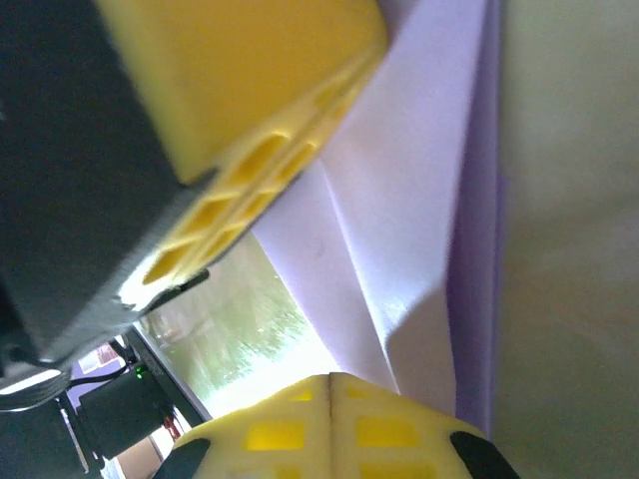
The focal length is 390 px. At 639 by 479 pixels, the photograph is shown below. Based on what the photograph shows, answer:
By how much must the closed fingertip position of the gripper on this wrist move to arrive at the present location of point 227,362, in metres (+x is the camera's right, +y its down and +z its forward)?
(-0.050, 0.026, 0.103)

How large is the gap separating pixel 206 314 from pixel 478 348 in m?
0.152

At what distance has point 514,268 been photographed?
61 millimetres

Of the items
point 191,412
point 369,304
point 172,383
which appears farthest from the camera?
point 172,383

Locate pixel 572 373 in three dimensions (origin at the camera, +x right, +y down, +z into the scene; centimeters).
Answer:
(3.9, 2.1, 6.0)

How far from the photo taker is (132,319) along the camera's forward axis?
73mm

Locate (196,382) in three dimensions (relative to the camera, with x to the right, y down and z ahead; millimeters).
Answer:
(-88, 99, 269)

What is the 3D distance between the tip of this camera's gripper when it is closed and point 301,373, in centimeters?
4.4

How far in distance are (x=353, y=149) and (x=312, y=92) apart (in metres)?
0.029

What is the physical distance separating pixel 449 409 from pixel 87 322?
72mm

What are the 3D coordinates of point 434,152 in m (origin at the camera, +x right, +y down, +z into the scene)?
(0.019, -0.015, 0.065)

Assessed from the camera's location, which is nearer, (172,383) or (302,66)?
(302,66)

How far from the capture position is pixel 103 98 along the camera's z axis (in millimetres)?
43

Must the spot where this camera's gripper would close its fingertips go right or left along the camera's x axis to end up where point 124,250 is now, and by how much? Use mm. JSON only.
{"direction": "left", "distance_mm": 26}

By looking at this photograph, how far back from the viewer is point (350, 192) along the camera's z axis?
8.4cm

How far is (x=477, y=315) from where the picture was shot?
70 mm

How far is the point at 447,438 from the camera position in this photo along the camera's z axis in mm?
62

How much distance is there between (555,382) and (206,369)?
0.694 feet

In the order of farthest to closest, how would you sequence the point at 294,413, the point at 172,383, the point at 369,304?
the point at 172,383 > the point at 369,304 > the point at 294,413

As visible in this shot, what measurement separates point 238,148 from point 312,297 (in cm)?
7.1

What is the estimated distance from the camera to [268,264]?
0.125m

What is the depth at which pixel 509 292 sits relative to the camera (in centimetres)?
6.3

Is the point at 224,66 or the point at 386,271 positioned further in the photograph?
the point at 386,271

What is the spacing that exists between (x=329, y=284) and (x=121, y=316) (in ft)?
0.169

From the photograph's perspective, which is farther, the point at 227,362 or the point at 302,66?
the point at 227,362

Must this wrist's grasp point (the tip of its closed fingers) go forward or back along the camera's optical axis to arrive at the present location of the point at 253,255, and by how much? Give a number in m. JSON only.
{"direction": "forward", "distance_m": 0.038}

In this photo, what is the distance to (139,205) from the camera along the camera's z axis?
4.5 centimetres
